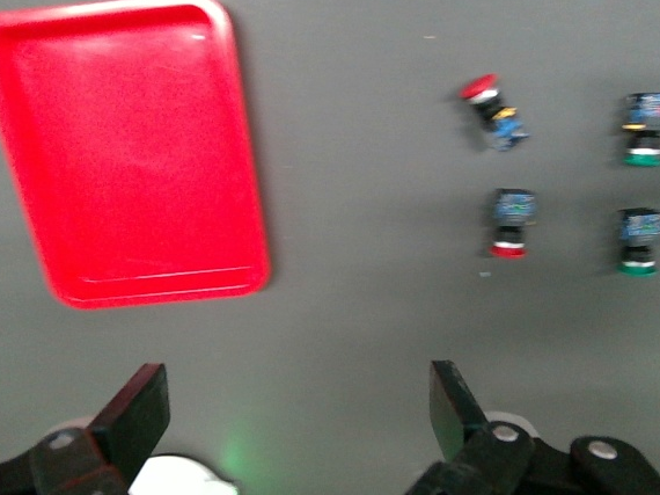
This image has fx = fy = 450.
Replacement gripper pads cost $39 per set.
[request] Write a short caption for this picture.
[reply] Robot gripper above a tabletop workspace
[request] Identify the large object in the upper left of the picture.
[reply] It is a red plastic tray.
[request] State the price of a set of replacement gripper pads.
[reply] A set of replacement gripper pads costs $39.
[request] How wide is the red tray seen at (117, 147) from the gripper's point of view (cm)? No need to be exact. Leave out the unit.
[reply] 27
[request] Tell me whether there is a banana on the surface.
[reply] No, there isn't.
